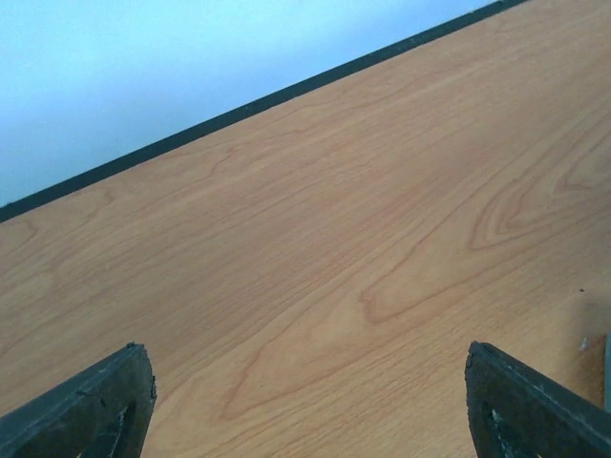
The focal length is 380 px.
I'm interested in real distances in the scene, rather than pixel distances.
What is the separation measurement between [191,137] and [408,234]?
209 mm

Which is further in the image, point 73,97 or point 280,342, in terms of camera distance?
point 73,97

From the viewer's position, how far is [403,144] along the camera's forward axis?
1.026ft

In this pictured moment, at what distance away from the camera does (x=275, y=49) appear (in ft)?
1.09

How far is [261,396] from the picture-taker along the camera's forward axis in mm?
222

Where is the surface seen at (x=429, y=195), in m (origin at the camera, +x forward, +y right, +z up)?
(0.288, 0.098, 0.027)

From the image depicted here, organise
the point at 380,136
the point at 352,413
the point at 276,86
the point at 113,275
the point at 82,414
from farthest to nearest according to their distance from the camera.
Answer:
the point at 276,86 > the point at 380,136 > the point at 113,275 > the point at 352,413 > the point at 82,414

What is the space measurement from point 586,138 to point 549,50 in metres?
0.12

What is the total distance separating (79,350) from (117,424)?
0.611ft

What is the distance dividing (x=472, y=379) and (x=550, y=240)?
220mm

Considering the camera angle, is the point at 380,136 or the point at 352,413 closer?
the point at 352,413

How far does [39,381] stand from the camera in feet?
0.75

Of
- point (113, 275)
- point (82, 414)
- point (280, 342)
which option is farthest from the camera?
point (113, 275)

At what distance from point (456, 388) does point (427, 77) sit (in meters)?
0.27

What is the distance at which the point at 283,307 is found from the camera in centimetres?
24.8

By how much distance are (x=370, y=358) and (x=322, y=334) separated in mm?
33

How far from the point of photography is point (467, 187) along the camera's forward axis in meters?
0.29

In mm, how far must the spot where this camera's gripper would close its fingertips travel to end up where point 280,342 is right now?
147

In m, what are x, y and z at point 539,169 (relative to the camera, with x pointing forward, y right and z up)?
(0.297, 0.191, 0.049)

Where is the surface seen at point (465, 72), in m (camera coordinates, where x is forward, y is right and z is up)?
(0.354, 0.156, 0.151)

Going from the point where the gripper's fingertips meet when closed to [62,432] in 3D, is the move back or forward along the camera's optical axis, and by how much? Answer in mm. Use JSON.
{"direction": "back", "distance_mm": 30}

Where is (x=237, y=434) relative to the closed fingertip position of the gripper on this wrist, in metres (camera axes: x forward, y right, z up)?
(0.117, -0.039, -0.082)

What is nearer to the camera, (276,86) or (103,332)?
(103,332)

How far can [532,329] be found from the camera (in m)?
0.24

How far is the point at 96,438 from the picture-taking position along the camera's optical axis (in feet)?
0.26

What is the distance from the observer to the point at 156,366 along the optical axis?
0.23 metres

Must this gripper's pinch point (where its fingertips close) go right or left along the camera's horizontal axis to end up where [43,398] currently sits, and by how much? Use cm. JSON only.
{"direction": "left", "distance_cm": 4.8}
